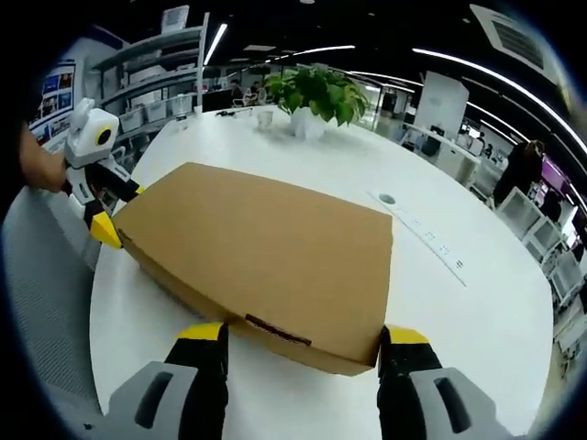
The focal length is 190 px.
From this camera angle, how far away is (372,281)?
123 mm

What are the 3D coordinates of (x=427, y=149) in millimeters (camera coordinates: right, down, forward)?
(2905, -1990, 3497)

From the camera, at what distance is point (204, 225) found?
145 mm

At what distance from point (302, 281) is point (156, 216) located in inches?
5.97

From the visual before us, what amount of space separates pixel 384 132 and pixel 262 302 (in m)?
5.16

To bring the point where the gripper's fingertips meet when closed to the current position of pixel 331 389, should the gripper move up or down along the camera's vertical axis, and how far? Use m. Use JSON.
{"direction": "down", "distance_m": 0.092}

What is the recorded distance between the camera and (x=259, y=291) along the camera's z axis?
0.11 metres

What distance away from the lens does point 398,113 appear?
4.39 meters

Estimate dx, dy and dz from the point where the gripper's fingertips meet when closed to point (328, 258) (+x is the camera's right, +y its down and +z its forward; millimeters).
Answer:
(7, -40, 6)

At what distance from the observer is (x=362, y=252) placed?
0.14 metres

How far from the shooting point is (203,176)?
0.21 meters

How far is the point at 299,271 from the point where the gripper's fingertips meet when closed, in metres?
0.04

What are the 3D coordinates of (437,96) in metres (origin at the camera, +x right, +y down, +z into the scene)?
(3.526, -3.648, 3.158)

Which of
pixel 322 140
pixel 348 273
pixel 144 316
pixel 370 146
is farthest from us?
pixel 370 146

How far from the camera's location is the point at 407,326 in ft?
0.64

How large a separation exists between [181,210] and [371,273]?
0.17m

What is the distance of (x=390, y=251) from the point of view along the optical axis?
0.15 meters

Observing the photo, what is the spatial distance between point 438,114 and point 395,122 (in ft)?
4.29

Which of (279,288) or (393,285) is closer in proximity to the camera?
(279,288)

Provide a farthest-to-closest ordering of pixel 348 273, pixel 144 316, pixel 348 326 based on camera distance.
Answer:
pixel 144 316
pixel 348 273
pixel 348 326

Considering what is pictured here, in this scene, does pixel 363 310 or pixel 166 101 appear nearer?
pixel 363 310

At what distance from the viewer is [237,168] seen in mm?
434

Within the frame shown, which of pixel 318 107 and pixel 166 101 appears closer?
pixel 318 107

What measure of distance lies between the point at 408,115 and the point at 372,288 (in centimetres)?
587.2

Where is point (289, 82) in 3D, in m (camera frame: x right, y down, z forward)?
(-0.043, -0.503, 0.488)

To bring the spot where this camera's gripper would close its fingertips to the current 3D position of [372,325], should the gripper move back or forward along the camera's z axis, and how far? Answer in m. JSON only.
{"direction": "back", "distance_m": 0.028}

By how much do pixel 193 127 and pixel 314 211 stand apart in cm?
101.9
